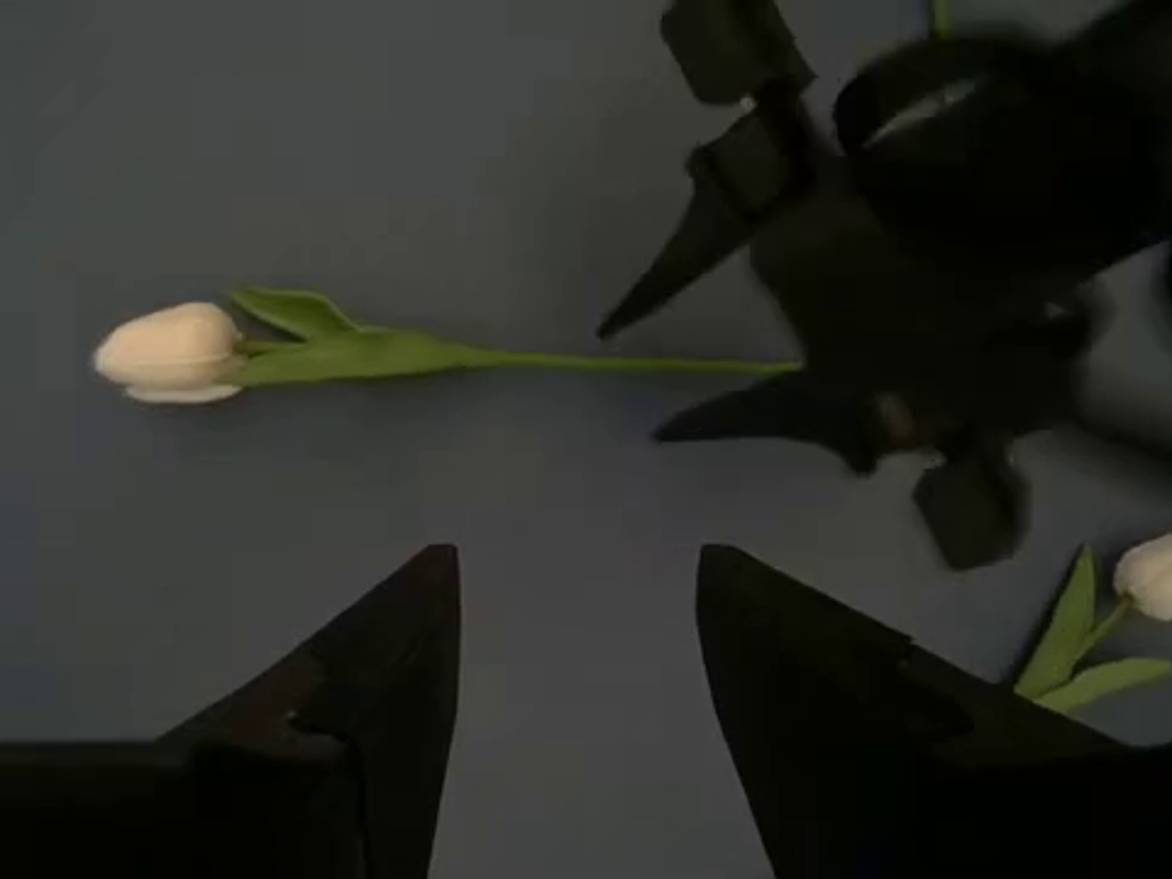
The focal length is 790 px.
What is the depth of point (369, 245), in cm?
30.4
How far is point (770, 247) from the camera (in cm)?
18.4
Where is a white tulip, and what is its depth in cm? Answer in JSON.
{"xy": [169, 347], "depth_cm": 25.8}
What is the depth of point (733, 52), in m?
0.213
